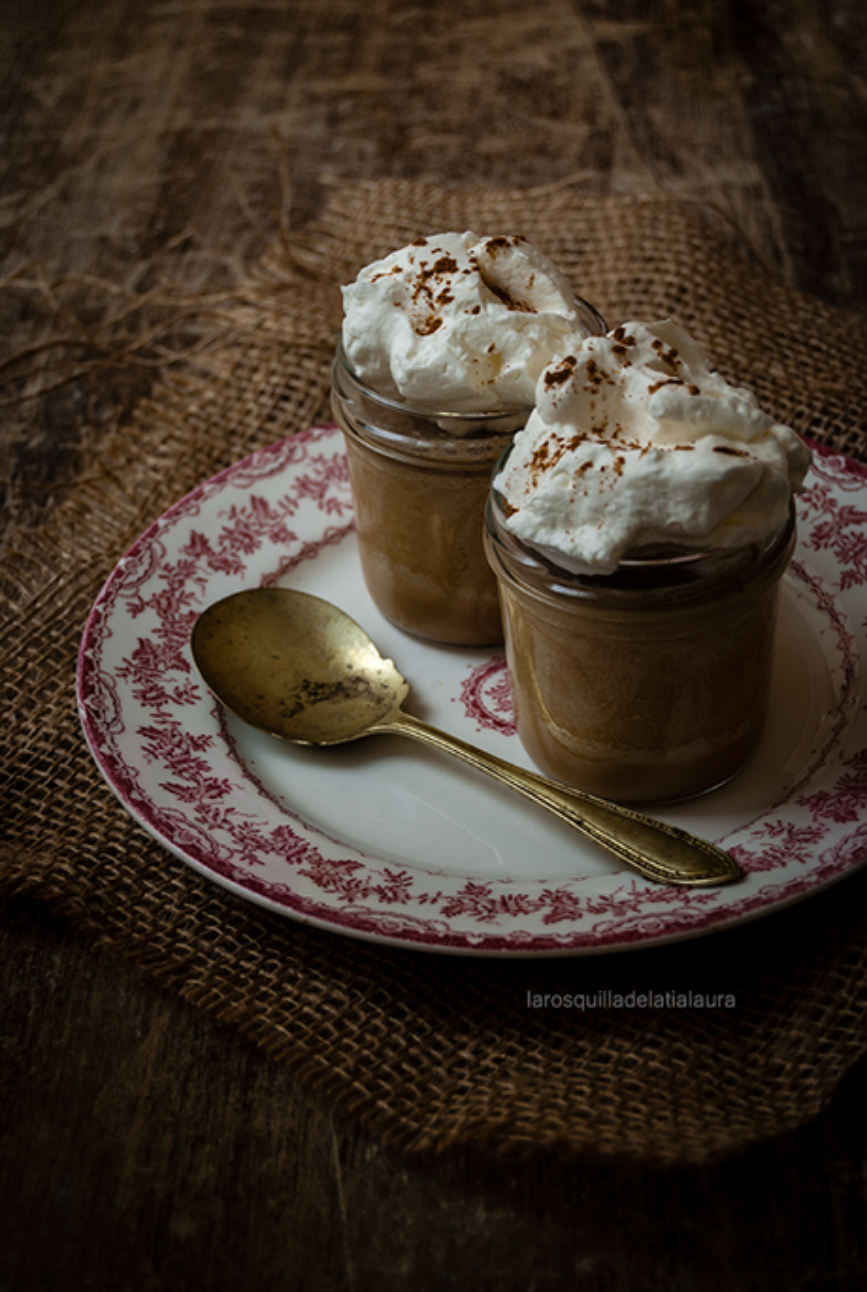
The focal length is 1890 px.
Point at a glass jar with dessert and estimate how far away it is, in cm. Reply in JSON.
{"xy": [641, 567], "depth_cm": 41.5}
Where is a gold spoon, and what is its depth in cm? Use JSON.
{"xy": [366, 697], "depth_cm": 49.3}
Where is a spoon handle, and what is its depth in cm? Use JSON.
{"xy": [592, 816], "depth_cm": 44.6}
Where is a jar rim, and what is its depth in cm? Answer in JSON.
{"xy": [639, 571], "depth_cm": 41.6}
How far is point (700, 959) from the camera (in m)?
0.432
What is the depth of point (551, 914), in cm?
42.9
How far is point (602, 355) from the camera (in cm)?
43.2
